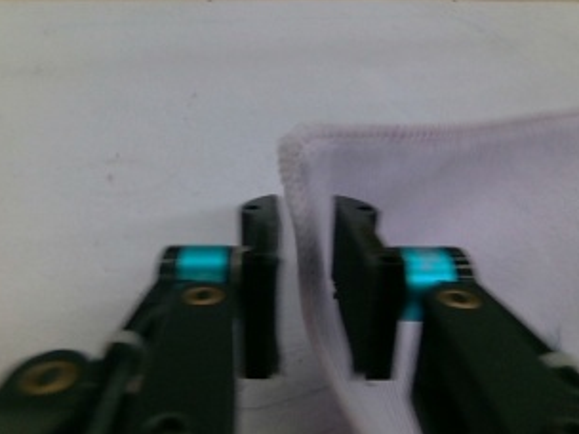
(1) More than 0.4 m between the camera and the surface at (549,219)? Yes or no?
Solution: No
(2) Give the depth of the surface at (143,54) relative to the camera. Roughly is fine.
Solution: About 0.20 m.
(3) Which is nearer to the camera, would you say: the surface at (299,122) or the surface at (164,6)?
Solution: That would be the surface at (299,122).
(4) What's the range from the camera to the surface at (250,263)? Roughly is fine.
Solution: 0.08 m, roughly.
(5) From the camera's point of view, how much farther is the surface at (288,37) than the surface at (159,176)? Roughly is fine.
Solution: Estimated 0.09 m.
